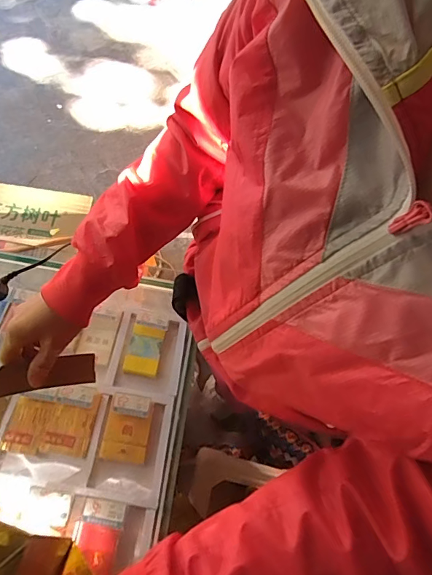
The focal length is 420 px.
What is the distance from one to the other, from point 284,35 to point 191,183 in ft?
0.66

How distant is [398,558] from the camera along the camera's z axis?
29.0 cm

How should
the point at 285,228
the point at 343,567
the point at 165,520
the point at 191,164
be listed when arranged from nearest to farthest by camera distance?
the point at 285,228, the point at 343,567, the point at 191,164, the point at 165,520

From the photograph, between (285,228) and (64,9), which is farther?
(64,9)

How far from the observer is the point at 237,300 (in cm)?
30.3

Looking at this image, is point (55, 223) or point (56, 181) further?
point (56, 181)

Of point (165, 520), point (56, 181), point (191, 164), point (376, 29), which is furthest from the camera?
point (56, 181)

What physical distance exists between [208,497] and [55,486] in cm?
36.2

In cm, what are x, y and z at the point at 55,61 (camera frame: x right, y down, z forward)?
(-60.0, -84.6, 143.1)

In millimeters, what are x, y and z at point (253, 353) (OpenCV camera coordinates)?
(26, 46, 310)

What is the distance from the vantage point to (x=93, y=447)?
622mm

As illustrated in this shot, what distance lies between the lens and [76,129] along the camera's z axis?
1410mm

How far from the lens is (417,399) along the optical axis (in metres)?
0.22

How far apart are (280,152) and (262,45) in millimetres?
61

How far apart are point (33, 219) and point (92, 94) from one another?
0.88 metres

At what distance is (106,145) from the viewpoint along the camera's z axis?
1.42 metres

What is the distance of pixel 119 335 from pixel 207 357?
0.915 feet

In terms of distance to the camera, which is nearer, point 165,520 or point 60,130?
point 165,520

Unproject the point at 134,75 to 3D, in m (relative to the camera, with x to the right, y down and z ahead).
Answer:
(-0.307, -0.801, 1.467)

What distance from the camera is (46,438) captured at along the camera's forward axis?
61.0 cm

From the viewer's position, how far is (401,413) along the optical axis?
0.746ft

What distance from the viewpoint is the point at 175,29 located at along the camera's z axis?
1.56 m

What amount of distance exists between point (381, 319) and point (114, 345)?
54.3 centimetres
